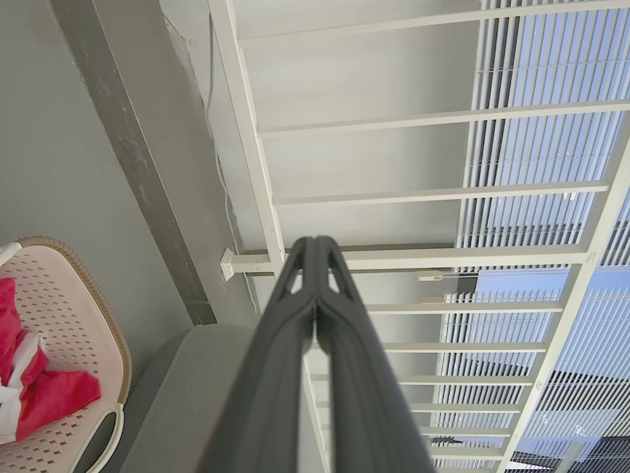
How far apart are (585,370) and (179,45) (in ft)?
5.663

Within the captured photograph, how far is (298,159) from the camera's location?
1096 millimetres

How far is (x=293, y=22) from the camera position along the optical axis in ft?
2.807

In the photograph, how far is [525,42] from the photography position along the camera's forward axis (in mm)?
732

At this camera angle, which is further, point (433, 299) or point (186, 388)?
point (433, 299)

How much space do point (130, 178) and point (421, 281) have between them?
2.780 ft

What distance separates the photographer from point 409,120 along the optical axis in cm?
75.0

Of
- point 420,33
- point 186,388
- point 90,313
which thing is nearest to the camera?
point 90,313

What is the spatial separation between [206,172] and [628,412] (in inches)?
75.57

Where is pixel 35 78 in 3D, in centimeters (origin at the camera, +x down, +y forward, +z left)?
(-24.6, 51.0, 43.3)

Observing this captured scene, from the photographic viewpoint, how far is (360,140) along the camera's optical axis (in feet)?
3.448

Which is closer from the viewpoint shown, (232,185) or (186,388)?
(186,388)

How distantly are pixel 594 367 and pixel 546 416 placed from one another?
0.342 metres

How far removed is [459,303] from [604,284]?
455mm

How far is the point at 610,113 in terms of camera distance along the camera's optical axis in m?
0.778

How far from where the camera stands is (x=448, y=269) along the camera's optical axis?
41.68 inches

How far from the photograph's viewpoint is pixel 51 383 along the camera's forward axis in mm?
451

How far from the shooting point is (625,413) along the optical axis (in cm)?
147.5

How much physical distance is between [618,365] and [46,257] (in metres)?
1.759

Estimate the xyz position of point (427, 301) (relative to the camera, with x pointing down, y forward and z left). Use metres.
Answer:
(0.204, 1.132, -0.353)

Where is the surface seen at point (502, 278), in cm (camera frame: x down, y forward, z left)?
(12.3, 105.8, -55.1)

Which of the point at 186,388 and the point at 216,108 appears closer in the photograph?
the point at 186,388

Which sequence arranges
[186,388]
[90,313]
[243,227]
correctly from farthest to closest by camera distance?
[243,227], [186,388], [90,313]
